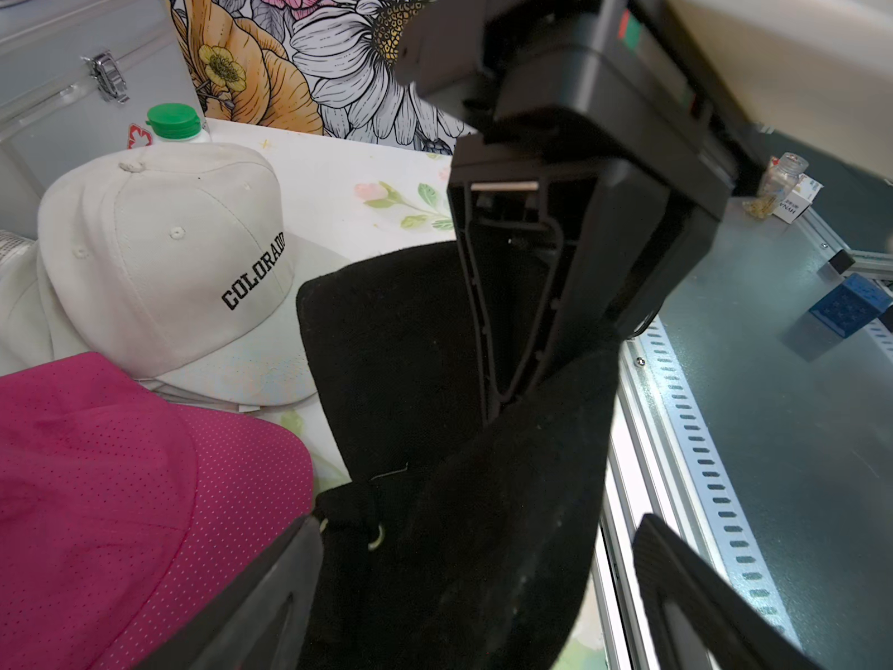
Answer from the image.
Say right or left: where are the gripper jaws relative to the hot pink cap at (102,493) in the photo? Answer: right
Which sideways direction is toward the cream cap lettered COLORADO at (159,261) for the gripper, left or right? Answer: left
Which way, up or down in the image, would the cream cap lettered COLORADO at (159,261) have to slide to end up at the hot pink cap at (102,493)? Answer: down
